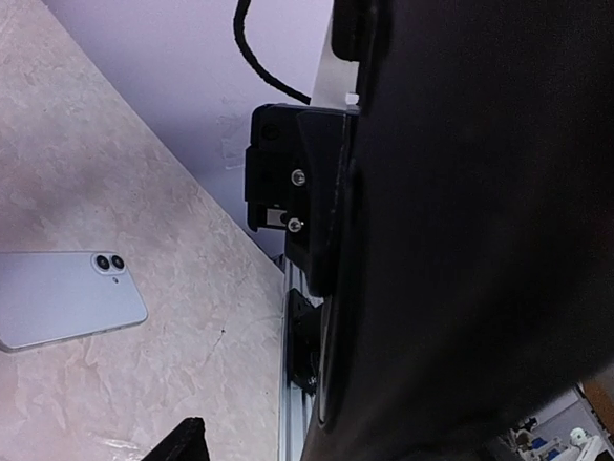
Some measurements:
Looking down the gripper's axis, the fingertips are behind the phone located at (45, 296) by 11.5 cm.
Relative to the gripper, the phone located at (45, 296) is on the left.
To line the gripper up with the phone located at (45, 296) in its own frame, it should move 19.9 cm to the left and 3.4 cm down.
